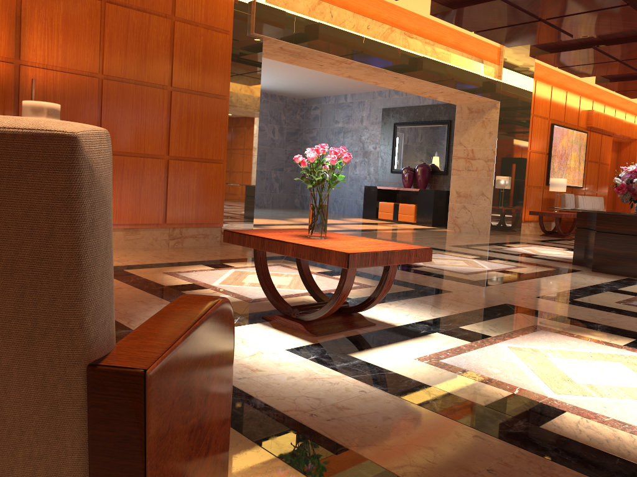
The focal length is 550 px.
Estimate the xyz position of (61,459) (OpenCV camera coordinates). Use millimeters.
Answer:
(-435, 411, 931)

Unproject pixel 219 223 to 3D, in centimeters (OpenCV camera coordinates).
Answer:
(-126, 9, 701)

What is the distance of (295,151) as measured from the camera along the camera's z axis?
17456 mm

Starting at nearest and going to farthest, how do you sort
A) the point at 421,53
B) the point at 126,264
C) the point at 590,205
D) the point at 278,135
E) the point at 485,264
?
the point at 126,264
the point at 485,264
the point at 421,53
the point at 590,205
the point at 278,135

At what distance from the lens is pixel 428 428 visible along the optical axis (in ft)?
6.71

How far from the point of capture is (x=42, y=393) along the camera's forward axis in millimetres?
912

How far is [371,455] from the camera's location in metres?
1.81

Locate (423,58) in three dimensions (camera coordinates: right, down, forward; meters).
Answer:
(1.80, -2.70, 9.42)

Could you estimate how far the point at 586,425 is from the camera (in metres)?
2.16

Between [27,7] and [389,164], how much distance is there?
1052 centimetres

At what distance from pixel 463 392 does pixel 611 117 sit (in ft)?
48.9

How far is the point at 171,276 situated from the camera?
4.74 m

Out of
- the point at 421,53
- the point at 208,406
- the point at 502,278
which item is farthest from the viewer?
the point at 421,53

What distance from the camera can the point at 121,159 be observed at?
607 cm

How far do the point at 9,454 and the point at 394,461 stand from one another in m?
1.21

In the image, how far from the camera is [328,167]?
3555 millimetres

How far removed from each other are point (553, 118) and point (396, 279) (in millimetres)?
9523

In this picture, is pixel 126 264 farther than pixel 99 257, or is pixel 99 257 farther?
pixel 126 264

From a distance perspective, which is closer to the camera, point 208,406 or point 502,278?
point 208,406

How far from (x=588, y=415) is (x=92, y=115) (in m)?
5.33

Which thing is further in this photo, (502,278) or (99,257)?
(502,278)

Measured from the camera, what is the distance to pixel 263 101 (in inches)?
648

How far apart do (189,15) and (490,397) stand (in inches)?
221
